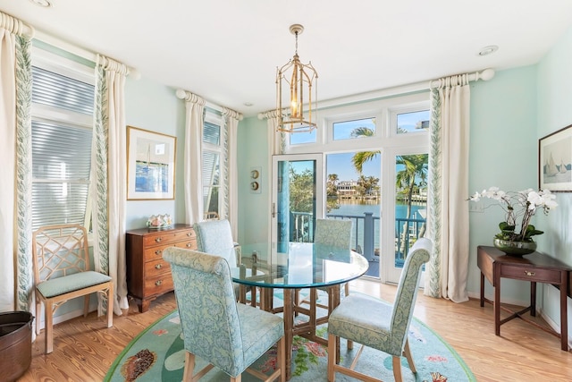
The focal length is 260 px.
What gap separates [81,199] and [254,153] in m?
2.74

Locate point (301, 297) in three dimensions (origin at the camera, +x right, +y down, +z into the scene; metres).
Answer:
(0.19, 1.30, 3.19)

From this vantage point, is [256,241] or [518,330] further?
[256,241]

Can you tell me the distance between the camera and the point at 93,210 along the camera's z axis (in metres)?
2.71

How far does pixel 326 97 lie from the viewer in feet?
12.8

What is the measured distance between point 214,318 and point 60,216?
2339 millimetres

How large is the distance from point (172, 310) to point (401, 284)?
2.46 meters

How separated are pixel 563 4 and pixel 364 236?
384 cm

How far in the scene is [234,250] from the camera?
264cm

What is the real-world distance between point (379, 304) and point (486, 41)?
2.56 meters

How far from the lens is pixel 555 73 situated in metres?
2.48

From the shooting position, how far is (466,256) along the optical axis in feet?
10.2

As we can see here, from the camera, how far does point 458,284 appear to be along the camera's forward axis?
311cm

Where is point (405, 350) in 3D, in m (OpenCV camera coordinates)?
(0.85, 1.13, 1.85)

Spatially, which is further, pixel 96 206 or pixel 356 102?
pixel 356 102

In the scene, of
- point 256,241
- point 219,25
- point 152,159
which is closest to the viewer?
point 219,25

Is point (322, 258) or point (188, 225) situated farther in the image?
point (188, 225)

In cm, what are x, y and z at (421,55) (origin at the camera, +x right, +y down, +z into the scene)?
(138, -138, 266)

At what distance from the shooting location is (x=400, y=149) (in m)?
3.63

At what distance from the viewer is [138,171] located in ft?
10.5

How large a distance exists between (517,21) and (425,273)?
2706mm

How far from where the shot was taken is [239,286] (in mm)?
2582

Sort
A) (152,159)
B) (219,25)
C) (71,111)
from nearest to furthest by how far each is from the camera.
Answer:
(219,25) < (71,111) < (152,159)
